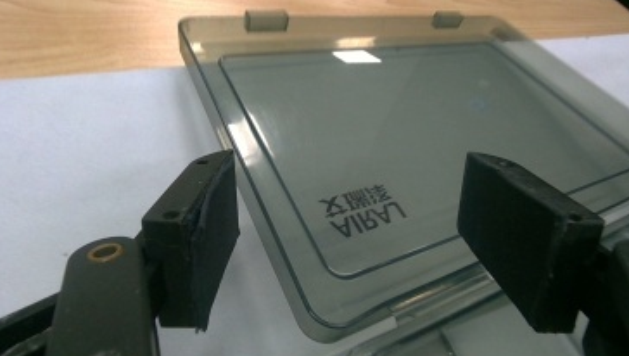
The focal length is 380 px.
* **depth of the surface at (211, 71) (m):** 0.163
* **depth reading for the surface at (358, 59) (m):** 0.198
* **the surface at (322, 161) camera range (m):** 0.149
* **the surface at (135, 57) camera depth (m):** 0.182
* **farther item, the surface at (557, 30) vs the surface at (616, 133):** surface at (557, 30)
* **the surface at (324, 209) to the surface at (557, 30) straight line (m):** 0.339
